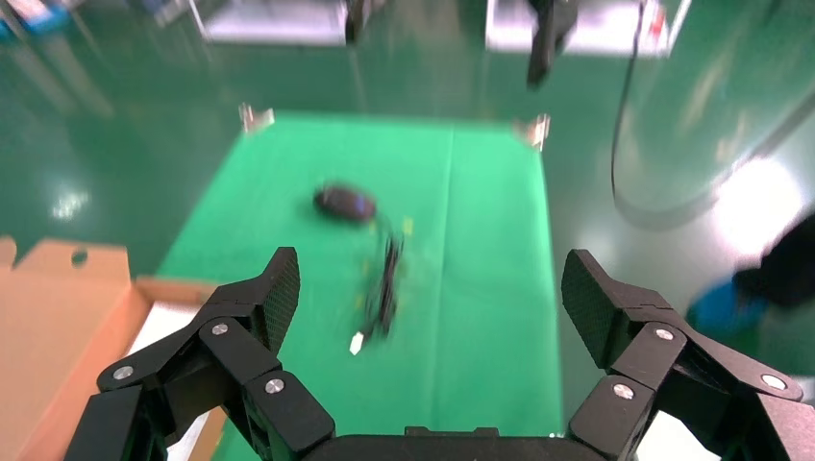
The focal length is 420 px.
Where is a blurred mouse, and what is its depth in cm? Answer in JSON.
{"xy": [344, 202], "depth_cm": 62.2}
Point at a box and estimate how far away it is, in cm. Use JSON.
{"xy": [67, 307], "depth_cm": 50.1}
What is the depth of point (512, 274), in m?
0.570
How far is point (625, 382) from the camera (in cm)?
8.8
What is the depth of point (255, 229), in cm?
63.5
